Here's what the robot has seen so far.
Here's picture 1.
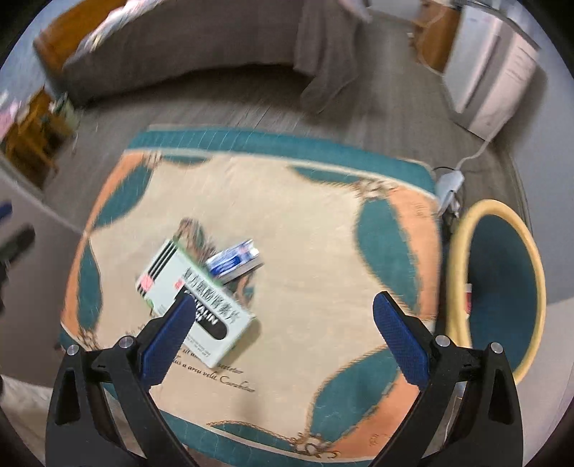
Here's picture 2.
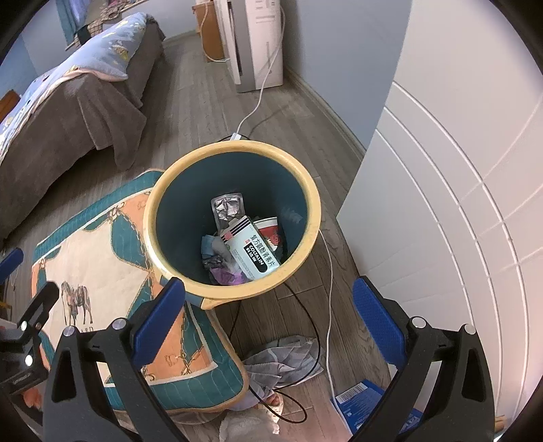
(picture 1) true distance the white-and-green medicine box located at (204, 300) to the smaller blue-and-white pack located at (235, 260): 0.052 m
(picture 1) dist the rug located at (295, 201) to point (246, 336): 0.155 m
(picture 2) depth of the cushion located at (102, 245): 0.307 m
